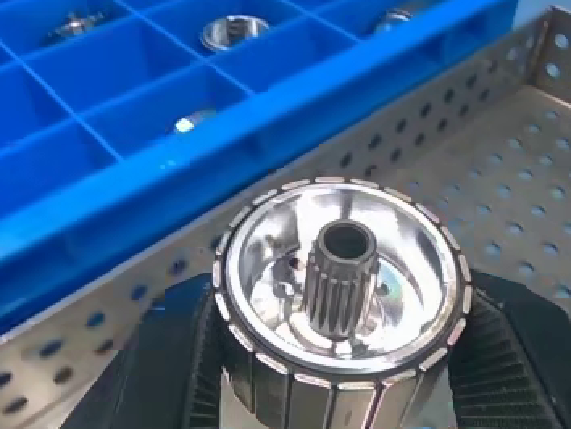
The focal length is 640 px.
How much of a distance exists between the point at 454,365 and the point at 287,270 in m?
0.028

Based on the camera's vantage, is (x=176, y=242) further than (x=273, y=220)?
Yes

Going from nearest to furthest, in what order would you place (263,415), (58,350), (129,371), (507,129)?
(129,371)
(263,415)
(58,350)
(507,129)

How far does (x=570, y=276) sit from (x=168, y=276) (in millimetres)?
151

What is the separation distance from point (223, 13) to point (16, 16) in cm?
10.2

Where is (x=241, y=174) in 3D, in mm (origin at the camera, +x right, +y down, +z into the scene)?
(-16, -14, 221)

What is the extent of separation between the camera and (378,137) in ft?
0.836

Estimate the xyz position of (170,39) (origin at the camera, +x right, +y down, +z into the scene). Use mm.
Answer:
(-51, -78, 282)

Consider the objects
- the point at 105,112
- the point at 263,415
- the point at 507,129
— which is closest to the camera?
the point at 263,415

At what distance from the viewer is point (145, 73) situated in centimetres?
31.0

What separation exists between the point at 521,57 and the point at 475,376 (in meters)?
0.260

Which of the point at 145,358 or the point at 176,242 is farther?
the point at 176,242

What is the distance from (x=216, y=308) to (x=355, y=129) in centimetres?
16.4

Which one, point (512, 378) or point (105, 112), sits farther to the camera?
point (105, 112)

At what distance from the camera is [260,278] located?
9.1 cm

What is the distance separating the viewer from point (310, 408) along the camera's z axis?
8.2cm

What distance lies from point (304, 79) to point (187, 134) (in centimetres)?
5.0

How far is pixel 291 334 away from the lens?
0.086 m

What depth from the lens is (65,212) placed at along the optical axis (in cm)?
18.1

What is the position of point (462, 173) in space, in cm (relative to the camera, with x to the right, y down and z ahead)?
(7.7, -1.8, 28.4)

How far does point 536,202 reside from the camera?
0.272 m

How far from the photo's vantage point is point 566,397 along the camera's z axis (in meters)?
0.065

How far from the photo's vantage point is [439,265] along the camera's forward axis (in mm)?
89
